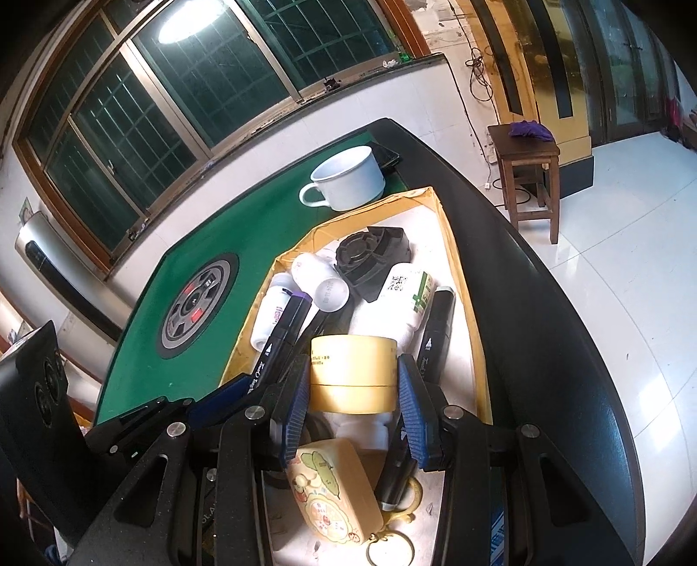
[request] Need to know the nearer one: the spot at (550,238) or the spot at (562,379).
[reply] the spot at (562,379)
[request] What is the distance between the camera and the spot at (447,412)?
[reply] ~7.6 centimeters
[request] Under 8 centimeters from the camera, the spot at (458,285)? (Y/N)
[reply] N
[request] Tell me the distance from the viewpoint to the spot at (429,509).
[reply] ~9.8 centimeters
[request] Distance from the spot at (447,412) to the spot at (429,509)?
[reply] ~7.4 centimeters
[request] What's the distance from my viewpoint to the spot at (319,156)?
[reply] ~60.1 centimeters
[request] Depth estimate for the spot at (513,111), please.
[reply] ~95.4 centimeters
